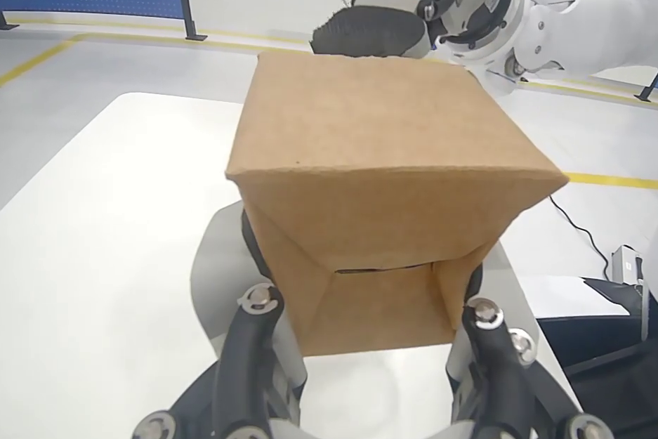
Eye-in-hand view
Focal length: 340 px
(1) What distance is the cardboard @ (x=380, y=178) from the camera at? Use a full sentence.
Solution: In this image, the depth of the cardboard @ (x=380, y=178) is roughly 2.9 in.
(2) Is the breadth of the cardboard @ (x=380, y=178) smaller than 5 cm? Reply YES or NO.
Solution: NO
